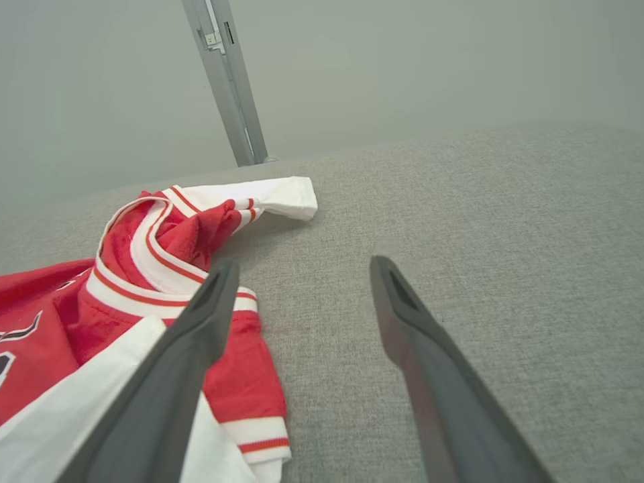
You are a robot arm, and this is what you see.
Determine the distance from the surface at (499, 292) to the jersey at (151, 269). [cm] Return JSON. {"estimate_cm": 21}
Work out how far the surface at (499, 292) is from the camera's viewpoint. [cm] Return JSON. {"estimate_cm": 20}
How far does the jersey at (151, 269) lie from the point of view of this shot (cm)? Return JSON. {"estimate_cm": 20}
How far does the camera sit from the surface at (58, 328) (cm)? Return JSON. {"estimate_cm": 17}
